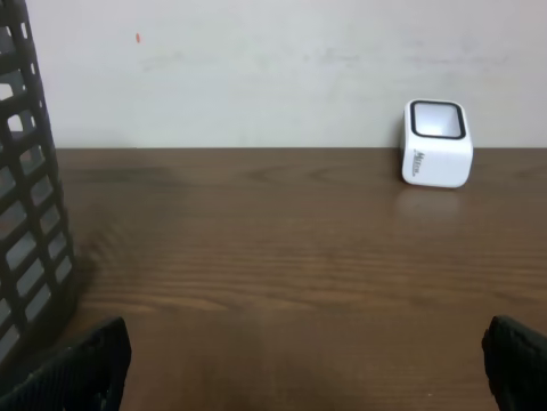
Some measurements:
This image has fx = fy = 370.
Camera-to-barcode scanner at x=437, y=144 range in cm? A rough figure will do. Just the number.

47

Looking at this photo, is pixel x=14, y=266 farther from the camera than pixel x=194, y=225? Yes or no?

no

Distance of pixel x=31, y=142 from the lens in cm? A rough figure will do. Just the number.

25

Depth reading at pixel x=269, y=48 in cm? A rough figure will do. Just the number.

55

